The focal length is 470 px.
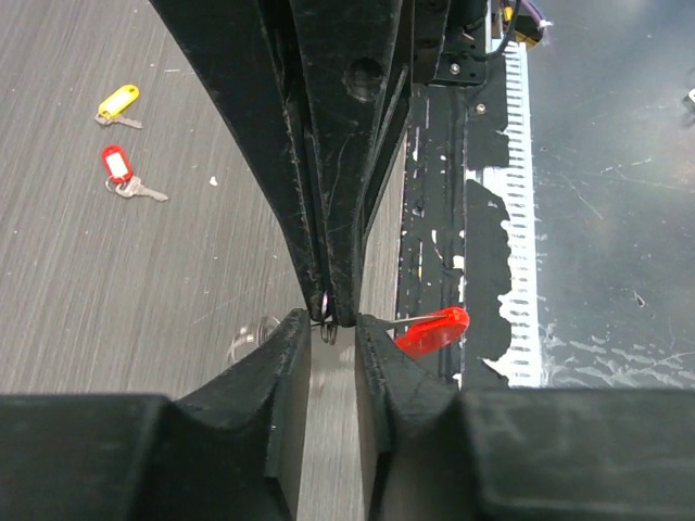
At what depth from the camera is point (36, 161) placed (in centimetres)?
47.6

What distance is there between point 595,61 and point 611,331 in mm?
312

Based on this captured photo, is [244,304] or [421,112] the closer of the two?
[244,304]

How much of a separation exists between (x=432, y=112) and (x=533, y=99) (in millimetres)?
112

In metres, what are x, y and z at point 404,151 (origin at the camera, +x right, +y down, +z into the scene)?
(0.059, -0.113, 0.488)

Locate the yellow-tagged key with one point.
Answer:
[116,101]

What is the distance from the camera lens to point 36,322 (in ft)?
1.368

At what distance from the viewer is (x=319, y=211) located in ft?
0.398

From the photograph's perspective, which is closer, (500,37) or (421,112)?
(421,112)

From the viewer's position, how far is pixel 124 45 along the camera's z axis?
0.531 metres

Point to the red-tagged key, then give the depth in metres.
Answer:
[118,169], 0.470 metres

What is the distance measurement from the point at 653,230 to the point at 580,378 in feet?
0.556

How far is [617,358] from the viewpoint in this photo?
16.29 inches

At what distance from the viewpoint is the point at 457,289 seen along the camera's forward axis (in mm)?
435

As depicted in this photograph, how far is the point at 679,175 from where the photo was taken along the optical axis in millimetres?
480

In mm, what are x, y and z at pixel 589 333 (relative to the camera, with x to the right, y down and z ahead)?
(216, 66, 421)

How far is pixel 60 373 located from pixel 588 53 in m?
0.637

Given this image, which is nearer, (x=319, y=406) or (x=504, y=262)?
(x=319, y=406)

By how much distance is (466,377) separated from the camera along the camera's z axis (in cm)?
40.6

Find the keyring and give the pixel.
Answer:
(432, 331)
